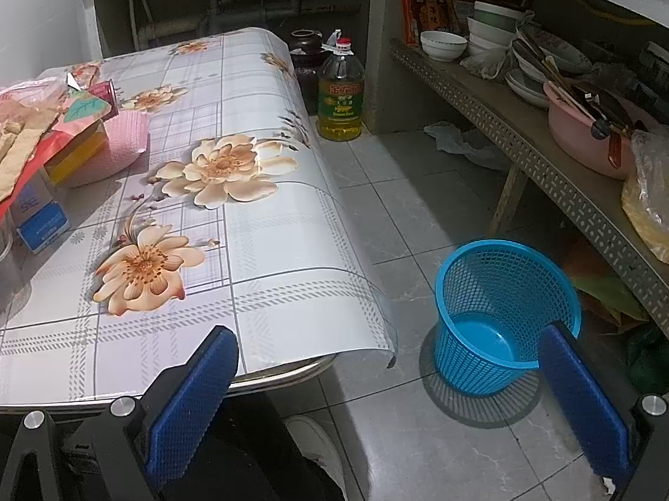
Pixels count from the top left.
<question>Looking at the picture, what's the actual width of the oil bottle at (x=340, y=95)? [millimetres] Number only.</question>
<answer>149</answer>
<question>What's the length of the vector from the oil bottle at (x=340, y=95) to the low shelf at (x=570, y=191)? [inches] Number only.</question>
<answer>32.1</answer>
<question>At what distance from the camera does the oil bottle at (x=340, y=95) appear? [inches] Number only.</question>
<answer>44.4</answer>
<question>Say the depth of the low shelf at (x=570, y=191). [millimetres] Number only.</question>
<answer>552</answer>
